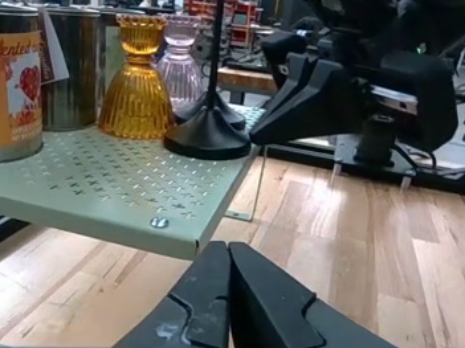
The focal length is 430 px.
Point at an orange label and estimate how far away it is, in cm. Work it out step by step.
Position in the image: (1, 53)
Edge pixels: (2, 34), (4, 146)
Apparent span = √((4 - 2)² + (146 - 34)²) = 112 px
True span ≈ 6.6 cm
Distance = focal length × true span / apparent span = 430 × 6.6 / 112 = 25.3 cm
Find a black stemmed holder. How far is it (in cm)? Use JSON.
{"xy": [207, 139], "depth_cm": 30.7}
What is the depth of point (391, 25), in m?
0.305
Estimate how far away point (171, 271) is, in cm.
40.6
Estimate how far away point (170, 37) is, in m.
0.425
